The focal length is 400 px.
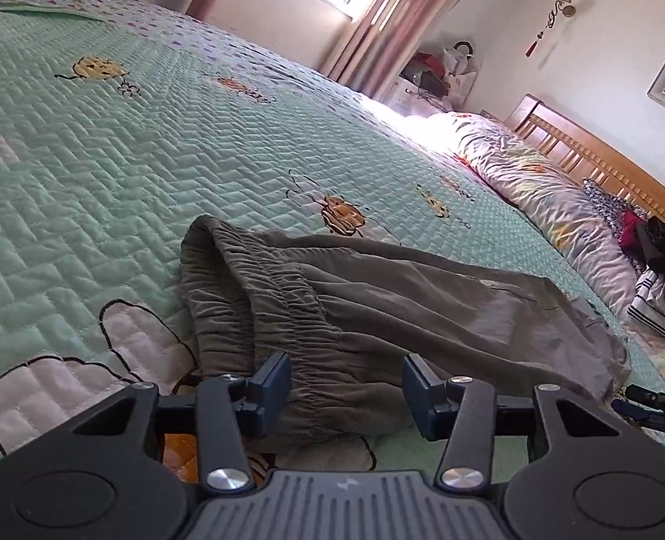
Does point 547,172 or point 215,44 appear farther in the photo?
point 547,172

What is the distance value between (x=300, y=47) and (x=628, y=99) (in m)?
1.95

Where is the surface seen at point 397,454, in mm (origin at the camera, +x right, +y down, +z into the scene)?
(32, 92, 183)

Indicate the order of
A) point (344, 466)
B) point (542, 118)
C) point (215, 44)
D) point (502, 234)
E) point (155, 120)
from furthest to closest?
point (542, 118)
point (215, 44)
point (502, 234)
point (155, 120)
point (344, 466)

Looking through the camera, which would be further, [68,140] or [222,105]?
[222,105]

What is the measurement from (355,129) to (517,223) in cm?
57.8

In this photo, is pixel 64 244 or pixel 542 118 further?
pixel 542 118

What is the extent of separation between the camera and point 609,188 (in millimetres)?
1486

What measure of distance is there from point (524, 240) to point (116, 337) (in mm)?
938

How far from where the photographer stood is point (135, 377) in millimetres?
149

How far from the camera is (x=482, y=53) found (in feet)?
7.82

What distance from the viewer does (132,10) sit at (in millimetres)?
860

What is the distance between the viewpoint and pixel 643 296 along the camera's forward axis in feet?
2.73

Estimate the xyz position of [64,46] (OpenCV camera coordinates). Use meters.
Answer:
(-0.370, -0.304, 0.392)

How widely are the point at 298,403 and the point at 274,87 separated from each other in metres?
0.80

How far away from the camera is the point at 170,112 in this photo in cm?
39.1

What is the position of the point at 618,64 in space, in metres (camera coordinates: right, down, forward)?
(1.546, -1.123, 1.550)

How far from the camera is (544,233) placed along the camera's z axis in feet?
3.97

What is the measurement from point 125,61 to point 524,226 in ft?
3.68

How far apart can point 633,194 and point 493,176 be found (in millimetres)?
712

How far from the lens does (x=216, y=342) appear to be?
0.17 m

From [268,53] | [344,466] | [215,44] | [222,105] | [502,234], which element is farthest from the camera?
[268,53]

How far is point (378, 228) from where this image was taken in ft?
1.42
